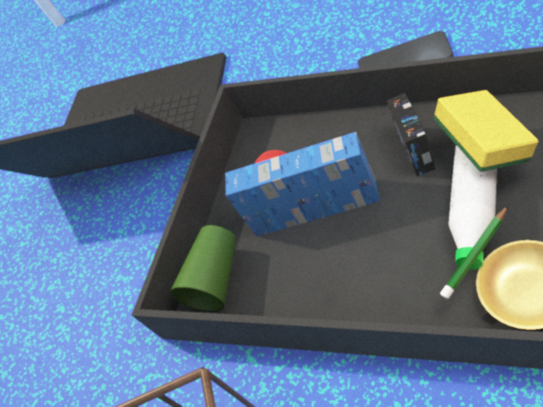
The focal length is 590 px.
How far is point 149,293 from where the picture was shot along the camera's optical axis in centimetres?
76.5

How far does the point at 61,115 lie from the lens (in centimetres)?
121.9

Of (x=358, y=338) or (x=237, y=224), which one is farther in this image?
(x=237, y=224)

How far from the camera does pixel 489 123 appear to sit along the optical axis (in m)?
0.68

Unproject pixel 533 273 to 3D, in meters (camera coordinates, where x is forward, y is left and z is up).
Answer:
(0.645, -0.293, -0.078)

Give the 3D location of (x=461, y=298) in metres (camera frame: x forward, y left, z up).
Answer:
(0.665, -0.218, -0.109)

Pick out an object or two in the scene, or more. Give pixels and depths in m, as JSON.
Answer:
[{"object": "cup", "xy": [206, 270], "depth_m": 0.752}, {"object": "box", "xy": [303, 185], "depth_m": 0.753}, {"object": "bowl", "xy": [528, 284], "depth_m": 0.639}]

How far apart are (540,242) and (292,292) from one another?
1.003 ft

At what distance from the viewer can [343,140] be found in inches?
29.01

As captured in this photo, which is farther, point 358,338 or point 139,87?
point 139,87

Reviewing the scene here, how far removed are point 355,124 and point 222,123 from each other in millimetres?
210

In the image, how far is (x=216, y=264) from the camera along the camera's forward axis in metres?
0.76

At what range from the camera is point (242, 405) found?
27.53 inches

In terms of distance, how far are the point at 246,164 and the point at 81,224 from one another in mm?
302

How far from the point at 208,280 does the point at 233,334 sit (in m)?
0.07

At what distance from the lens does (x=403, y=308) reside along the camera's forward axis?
68.6 cm

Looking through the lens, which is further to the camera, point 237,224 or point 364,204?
point 237,224

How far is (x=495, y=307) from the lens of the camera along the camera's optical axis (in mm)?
633
